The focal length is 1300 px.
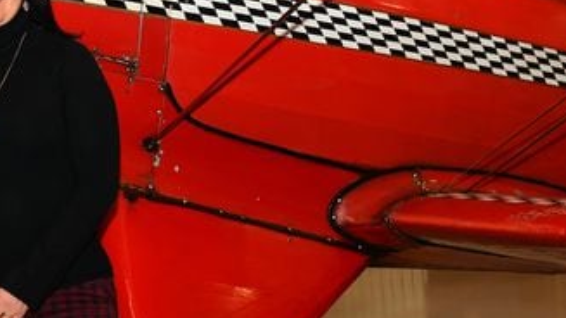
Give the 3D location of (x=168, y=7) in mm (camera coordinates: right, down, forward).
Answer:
(-296, -391, 3380)

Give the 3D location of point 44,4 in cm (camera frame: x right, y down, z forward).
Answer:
(-48, -31, 260)

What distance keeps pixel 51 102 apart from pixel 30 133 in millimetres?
74

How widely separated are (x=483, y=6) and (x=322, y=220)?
801 mm

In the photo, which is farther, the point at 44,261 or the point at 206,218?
the point at 206,218

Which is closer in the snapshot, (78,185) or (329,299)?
(78,185)

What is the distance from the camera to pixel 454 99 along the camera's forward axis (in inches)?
154

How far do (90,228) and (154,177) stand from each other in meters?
0.97

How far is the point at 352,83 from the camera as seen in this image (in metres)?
3.70

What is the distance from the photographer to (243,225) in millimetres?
3637

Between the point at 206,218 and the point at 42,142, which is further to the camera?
the point at 206,218

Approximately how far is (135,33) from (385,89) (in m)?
0.79

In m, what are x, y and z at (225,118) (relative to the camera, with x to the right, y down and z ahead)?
(-0.16, -0.11, 3.56)

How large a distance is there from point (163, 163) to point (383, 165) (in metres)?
0.72

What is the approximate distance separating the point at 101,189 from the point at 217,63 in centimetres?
102

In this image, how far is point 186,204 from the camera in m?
3.52

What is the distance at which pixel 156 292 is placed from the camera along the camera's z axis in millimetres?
3378

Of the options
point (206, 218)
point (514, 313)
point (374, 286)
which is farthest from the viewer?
point (374, 286)

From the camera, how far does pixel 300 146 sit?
3.71 metres

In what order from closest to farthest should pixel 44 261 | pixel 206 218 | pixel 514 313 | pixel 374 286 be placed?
1. pixel 44 261
2. pixel 206 218
3. pixel 514 313
4. pixel 374 286

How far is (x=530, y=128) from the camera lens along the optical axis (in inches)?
162

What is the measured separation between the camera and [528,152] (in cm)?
415

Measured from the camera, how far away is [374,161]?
3856 millimetres
